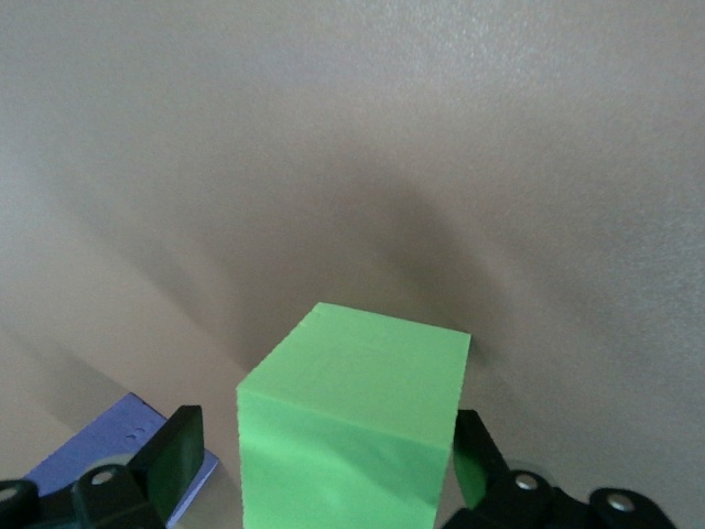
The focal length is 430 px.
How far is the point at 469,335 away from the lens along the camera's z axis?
0.512 ft

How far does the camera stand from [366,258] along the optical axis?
0.159 m

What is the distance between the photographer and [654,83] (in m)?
0.114

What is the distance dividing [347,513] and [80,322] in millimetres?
177

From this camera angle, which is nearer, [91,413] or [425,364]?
[425,364]

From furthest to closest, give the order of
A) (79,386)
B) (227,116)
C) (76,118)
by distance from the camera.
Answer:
(79,386), (76,118), (227,116)

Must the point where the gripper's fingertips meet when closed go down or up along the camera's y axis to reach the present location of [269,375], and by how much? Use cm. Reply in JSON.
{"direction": "up", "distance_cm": 3.1}

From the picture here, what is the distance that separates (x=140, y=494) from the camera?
0.310 ft

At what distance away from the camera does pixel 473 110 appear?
0.428ft

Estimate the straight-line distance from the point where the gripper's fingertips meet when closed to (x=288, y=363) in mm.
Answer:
47

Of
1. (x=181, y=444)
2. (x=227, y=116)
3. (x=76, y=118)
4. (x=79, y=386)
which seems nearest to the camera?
(x=181, y=444)

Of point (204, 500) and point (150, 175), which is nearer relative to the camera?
point (150, 175)

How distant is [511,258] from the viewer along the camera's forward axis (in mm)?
143

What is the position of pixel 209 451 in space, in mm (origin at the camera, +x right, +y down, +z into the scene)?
(-78, 97, 226)

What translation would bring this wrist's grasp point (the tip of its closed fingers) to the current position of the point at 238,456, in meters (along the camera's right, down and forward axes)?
(-0.051, 0.035, 0.056)

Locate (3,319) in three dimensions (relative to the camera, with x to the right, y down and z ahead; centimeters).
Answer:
(-20.0, 2.8, 24.0)

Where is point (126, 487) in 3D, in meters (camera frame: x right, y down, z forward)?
(-0.054, 0.052, 0.100)

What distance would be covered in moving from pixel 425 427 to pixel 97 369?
0.654ft

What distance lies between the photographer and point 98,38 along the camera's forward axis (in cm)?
16.0

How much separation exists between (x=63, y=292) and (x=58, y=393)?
7.4cm

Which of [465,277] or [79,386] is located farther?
[79,386]

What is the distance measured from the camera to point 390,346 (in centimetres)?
14.5

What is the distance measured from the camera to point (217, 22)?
0.474 ft

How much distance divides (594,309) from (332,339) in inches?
3.45

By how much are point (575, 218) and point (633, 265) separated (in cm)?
2.3

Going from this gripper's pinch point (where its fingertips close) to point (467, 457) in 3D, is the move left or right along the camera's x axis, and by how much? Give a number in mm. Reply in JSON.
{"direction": "right", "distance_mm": 45}
